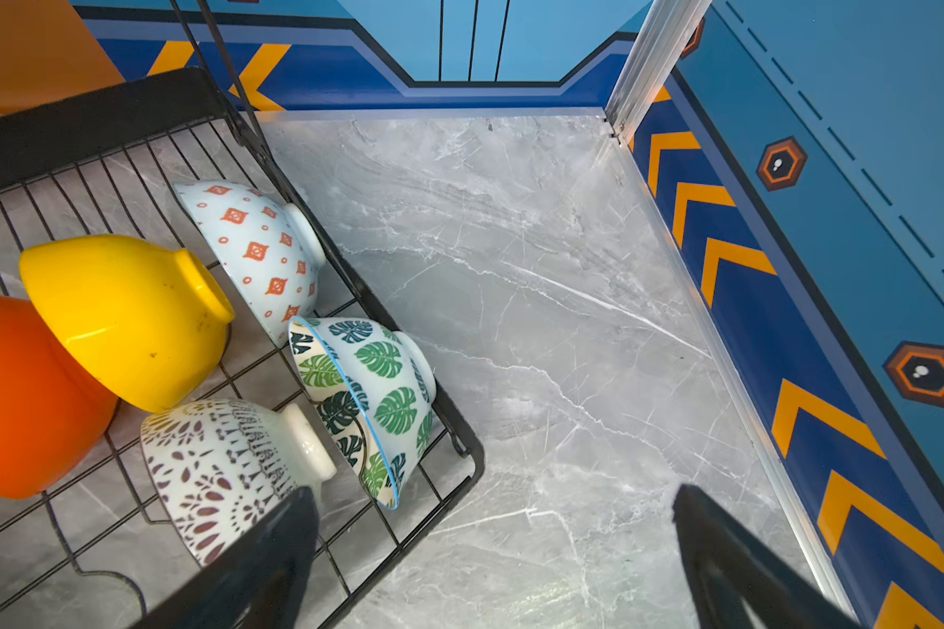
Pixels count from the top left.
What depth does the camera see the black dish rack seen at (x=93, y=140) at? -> 30.7 cm
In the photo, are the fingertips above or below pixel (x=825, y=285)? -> below
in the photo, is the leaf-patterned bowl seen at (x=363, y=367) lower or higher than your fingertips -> higher
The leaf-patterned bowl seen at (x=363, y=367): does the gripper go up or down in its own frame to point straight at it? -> down
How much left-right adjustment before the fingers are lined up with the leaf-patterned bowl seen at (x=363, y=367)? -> left: 7.0 cm
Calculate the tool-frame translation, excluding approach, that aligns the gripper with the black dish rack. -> left: 34.9 cm; up: 6.6 cm
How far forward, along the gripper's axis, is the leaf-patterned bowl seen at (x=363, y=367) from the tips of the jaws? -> 8.9 cm
